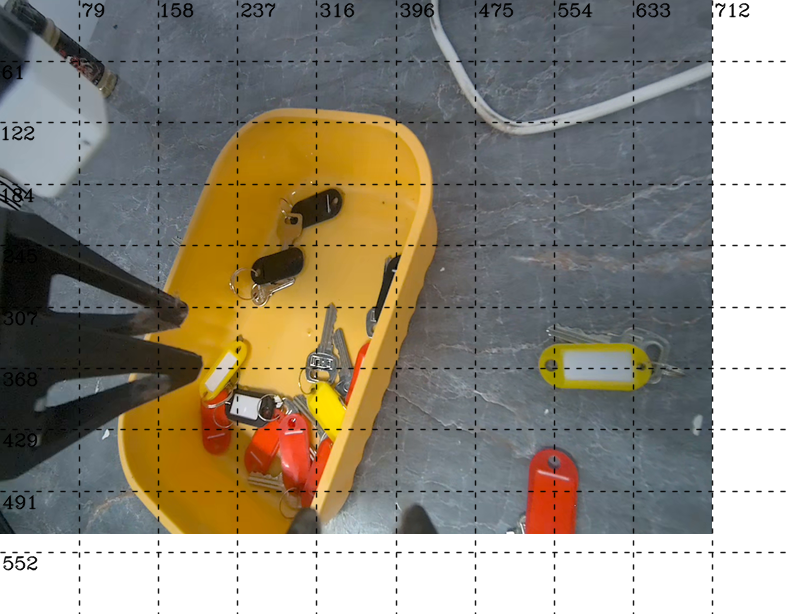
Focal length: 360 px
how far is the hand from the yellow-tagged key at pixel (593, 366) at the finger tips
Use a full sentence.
From the end effector fingertips to the yellow-tagged key at pixel (593, 366) it is 0.152 m.
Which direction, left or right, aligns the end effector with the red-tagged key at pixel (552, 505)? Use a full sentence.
Measured against the claw, the red-tagged key at pixel (552, 505) lies right.
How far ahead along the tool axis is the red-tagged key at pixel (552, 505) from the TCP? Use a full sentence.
Measured along the approach axis, the fingertips are short of the red-tagged key at pixel (552, 505) by 0.060 m.
